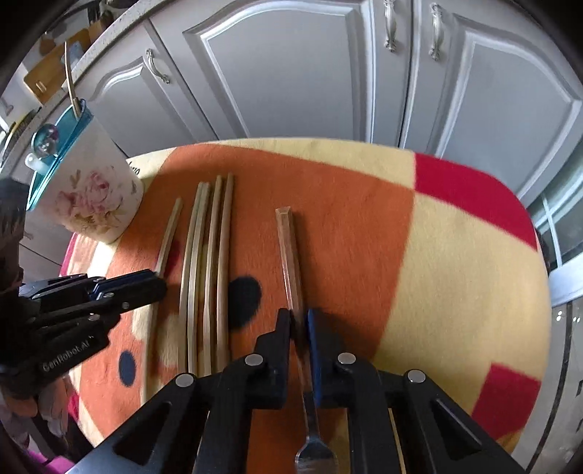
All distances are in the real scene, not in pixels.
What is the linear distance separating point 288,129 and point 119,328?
0.477 metres

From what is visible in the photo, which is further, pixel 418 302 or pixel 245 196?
pixel 245 196

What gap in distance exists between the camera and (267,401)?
0.221ft

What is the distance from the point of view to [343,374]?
7.3 cm

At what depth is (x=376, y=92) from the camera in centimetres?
29.6

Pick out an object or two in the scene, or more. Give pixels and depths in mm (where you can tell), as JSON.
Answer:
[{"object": "fork", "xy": [289, 255], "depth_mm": 138}, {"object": "worktop", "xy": [455, 255], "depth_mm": 120}, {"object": "white holder", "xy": [91, 197]}]

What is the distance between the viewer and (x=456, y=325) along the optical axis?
106 millimetres

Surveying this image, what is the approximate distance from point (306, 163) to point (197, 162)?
0.115 meters

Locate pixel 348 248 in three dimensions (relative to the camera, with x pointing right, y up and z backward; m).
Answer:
(0.034, 0.007, -0.137)

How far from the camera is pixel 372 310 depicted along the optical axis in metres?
0.121

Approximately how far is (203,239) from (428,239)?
160 mm

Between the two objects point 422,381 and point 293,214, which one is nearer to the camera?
point 422,381

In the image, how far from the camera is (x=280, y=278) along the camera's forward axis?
5.48 inches

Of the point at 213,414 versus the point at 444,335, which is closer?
the point at 213,414

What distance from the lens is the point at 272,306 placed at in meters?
0.134

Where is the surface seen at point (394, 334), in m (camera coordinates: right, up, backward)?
(0.057, -0.043, -0.113)

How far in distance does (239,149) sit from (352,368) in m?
0.199

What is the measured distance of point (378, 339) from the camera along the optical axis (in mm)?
115
